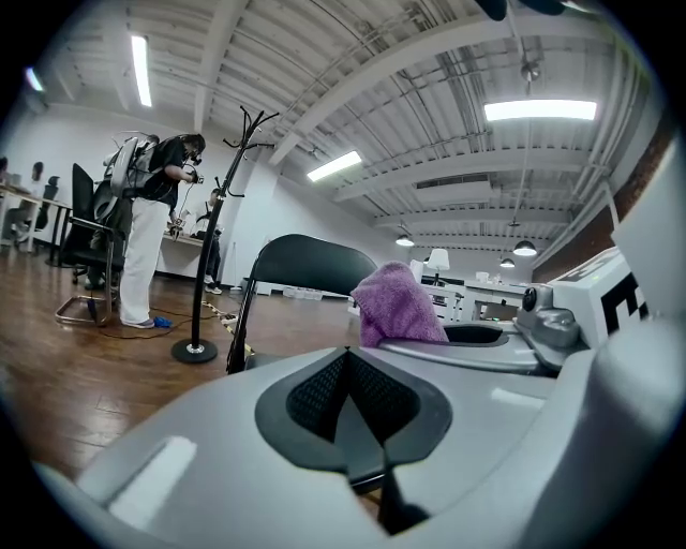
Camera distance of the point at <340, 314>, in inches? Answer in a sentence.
From the lens, the point at <340, 314> is about 112.5 in away.
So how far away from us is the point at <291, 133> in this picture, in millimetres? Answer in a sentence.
The point at <291, 133> is at a depth of 1964 mm.
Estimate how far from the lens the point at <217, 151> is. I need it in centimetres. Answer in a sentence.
From the lens, the point at <217, 151> is about 206.4 cm away.
